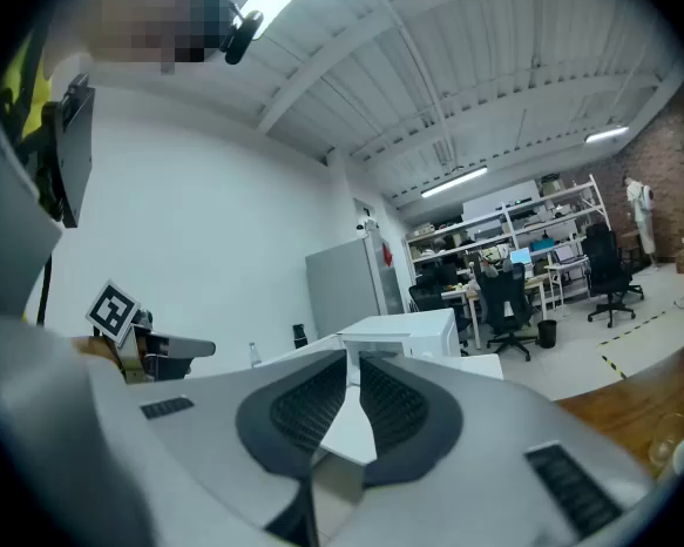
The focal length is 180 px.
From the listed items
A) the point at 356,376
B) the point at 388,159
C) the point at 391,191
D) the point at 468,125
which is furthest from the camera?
the point at 391,191

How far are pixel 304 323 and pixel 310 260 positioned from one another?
48.2cm

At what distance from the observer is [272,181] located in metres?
1.362

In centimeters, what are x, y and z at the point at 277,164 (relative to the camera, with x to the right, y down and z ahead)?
(-60.6, -98.9, 142.6)

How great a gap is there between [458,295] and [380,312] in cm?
202.9

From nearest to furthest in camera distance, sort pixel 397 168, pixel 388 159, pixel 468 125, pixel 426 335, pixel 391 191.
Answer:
pixel 426 335 → pixel 468 125 → pixel 388 159 → pixel 397 168 → pixel 391 191

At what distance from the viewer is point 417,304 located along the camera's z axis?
2372 millimetres

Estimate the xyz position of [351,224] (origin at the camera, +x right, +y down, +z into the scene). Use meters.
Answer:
(0.097, -0.517, 1.830)

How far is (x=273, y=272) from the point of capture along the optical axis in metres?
1.224

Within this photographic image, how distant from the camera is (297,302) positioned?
131.9 centimetres

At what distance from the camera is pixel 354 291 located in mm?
1135

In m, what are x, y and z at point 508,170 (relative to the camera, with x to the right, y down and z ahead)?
(3.265, -2.007, 2.318)

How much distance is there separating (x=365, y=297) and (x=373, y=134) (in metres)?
1.993

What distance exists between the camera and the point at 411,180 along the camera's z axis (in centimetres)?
297.7

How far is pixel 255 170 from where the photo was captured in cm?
124.0

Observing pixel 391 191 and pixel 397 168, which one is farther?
pixel 391 191

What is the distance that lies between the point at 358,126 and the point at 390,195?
204.9 centimetres

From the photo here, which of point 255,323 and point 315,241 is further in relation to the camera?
point 315,241

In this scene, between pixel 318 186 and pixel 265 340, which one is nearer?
pixel 265 340

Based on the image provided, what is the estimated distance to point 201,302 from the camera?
836mm

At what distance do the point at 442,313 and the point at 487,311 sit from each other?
1.596 m

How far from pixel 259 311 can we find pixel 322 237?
0.907 meters

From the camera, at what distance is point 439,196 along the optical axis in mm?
3298
